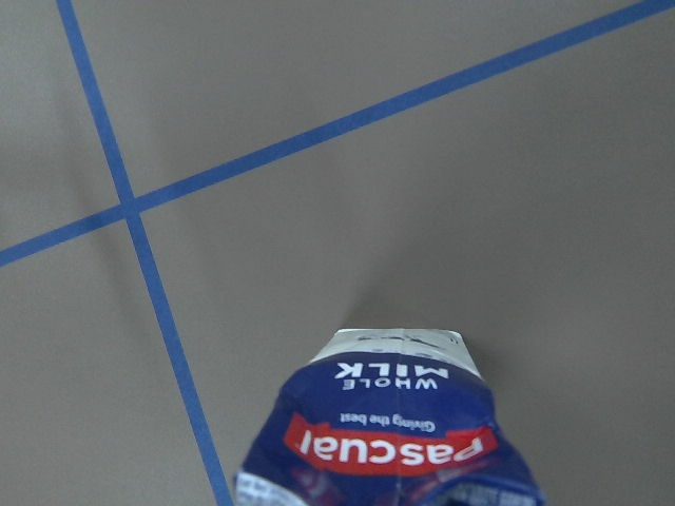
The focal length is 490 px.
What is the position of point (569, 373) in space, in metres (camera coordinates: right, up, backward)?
(0.134, -0.068, -0.285)

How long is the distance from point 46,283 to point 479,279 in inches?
11.03

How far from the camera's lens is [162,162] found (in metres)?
0.319

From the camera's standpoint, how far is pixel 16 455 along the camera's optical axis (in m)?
0.326

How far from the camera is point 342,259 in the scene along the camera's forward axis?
0.303 m

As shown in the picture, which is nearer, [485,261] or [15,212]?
[485,261]

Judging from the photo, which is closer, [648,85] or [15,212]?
[648,85]

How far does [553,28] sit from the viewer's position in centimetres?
29.1

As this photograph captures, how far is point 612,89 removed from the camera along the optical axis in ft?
0.936

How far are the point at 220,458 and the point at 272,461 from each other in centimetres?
18.5

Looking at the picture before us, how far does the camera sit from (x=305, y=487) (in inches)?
5.40

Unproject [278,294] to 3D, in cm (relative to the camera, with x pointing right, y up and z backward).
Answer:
(-3.7, -2.4, -30.7)

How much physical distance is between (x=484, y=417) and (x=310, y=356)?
0.158m

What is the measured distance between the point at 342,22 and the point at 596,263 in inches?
8.32

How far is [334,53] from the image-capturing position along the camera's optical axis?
307mm

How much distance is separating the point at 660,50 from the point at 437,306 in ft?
0.647

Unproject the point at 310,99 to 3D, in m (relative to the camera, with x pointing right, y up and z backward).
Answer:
(-0.017, 0.098, -0.308)

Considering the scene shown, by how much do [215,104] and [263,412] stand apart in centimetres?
19.8

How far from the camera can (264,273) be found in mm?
309

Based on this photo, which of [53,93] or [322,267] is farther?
[53,93]

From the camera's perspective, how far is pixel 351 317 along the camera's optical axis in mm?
301
